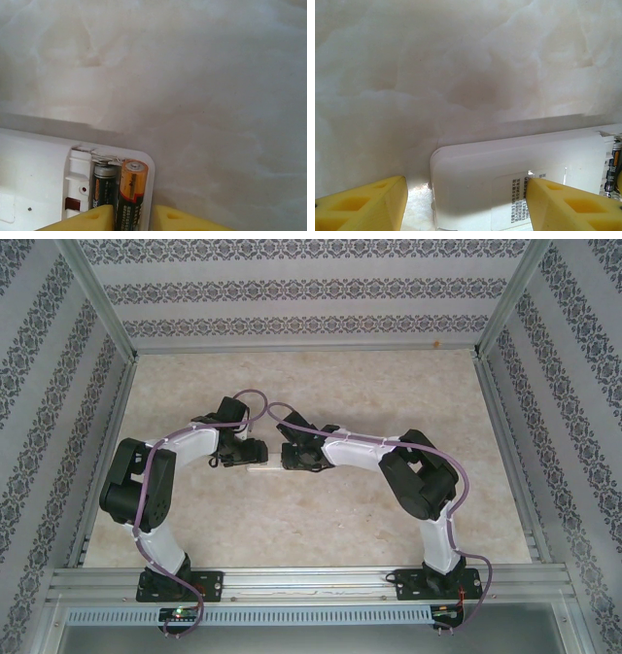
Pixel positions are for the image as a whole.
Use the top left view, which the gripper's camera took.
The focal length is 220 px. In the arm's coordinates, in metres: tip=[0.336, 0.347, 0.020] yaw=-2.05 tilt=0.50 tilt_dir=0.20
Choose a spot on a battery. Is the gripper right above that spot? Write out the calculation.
Battery: at (131, 203)
Going straight down, the gripper lands at: (133, 215)
Error right in the picture ≈ 0.001 m
Error up in the picture ≈ 0.009 m
Picture right, in the arm's axes = (cos(yaw), sin(yaw)) = (cos(-2.05), sin(-2.05)) = (-0.461, -0.887)
Picture up, in the arm's axes = (-sin(yaw), cos(yaw)) = (0.887, -0.461)
Move = error right · picture right + error up · picture up = 0.001 · (-0.461, -0.887) + 0.009 · (0.887, -0.461) = (0.008, -0.005) m
Goal = tip + move = (0.336, 0.347) + (0.008, -0.005) = (0.344, 0.342) m
Length of the move = √(0.008² + (-0.005)²) = 0.009 m
Lined up (within 0.02 m)? 0.009 < 0.02, so yes
